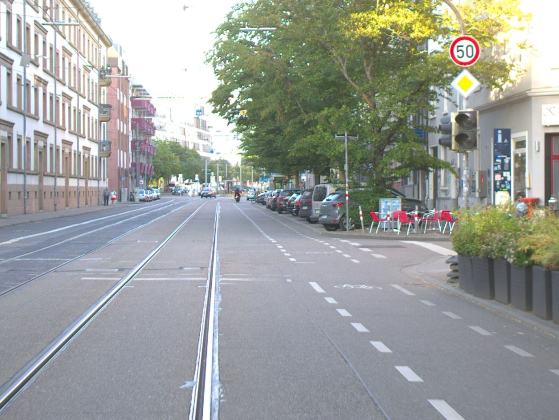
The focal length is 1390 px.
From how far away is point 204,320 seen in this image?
14350 millimetres

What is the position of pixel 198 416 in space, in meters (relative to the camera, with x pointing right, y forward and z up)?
(-0.50, 8.59, -1.26)

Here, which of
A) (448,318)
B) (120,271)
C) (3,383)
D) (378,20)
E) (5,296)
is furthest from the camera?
(378,20)

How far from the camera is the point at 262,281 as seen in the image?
20.4 metres

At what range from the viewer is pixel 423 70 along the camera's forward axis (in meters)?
47.1

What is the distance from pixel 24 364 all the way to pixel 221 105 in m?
59.1

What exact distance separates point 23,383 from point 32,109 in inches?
2521

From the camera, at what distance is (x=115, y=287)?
745 inches

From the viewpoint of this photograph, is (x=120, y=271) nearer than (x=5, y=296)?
No

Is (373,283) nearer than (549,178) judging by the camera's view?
Yes

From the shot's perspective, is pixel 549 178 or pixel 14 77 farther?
pixel 14 77

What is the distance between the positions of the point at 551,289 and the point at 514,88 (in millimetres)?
35654

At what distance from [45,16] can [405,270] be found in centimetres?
5735

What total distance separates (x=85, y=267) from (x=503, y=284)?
727 cm

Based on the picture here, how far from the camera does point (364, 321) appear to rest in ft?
48.1

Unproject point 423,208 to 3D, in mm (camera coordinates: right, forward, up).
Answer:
(4649, 45054, 58)

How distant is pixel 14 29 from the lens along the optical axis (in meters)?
66.9

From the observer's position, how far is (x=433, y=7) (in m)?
44.4

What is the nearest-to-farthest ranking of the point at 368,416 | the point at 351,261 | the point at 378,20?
the point at 368,416 < the point at 351,261 < the point at 378,20

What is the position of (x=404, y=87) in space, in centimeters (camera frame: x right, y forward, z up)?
(415, 4621, 401)

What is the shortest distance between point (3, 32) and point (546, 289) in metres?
49.4

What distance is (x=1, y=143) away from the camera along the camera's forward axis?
210 feet

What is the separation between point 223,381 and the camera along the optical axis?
10251 millimetres
